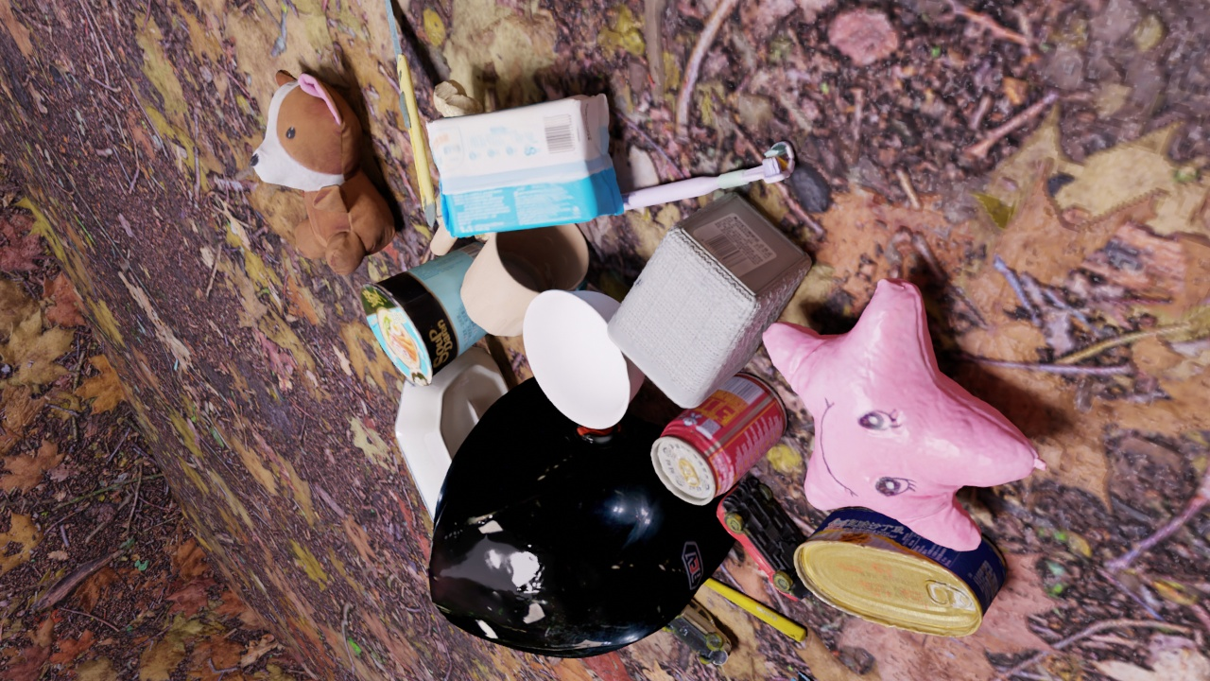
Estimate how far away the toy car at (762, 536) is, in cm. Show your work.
Edge pixels: (724, 496), (808, 594)
True size: about 10.8 cm
Size in the image = sqrt((808 - 724)^2 + (594 - 496)^2) = 129 px
Focal length: about 870 px
Distance from the camera = focal length * true size / size in the image = 870 * 10.8 / 129 = 72.8 cm
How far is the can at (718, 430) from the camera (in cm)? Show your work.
Edge pixels: (666, 488), (770, 387)
True size: about 11.2 cm
Size in the image = sqrt((770 - 666)^2 + (488 - 387)^2) = 145 px
Distance from the camera = focal length * true size / size in the image = 870 * 11.2 / 145 = 67.2 cm
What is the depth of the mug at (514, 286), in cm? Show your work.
Edge pixels: (461, 281), (583, 280)
True size: about 10.5 cm
Size in the image = sqrt((583 - 461)^2 + (281 - 280)^2) = 122 px
Distance from the camera = focal length * true size / size in the image = 870 * 10.5 / 122 = 74.9 cm
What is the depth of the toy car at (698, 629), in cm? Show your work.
Edge pixels: (678, 615), (727, 659)
True size: about 6.8 cm
Size in the image = sqrt((727 - 678)^2 + (659 - 615)^2) = 66 px
Distance from the camera = focal length * true size / size in the image = 870 * 6.8 / 66 = 89.6 cm
